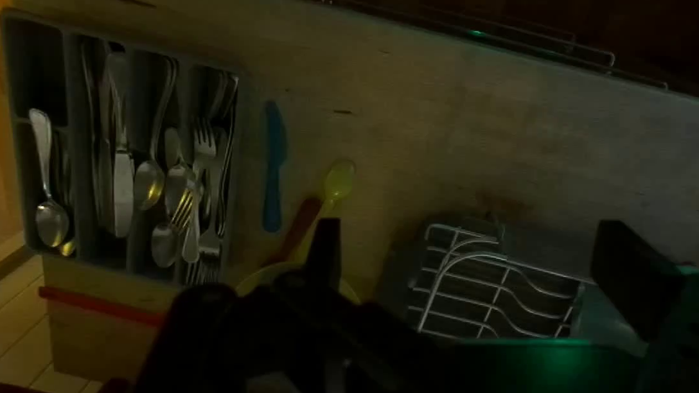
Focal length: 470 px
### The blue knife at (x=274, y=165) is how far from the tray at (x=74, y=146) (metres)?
About 0.223 m.

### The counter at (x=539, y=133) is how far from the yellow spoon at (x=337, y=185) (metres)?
About 0.242 m.

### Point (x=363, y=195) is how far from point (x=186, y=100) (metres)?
About 0.226 m.

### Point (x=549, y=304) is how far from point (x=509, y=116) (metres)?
About 0.233 m.

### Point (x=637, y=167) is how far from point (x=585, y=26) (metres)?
About 0.806 m.

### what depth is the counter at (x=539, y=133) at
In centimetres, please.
About 51.5 cm.

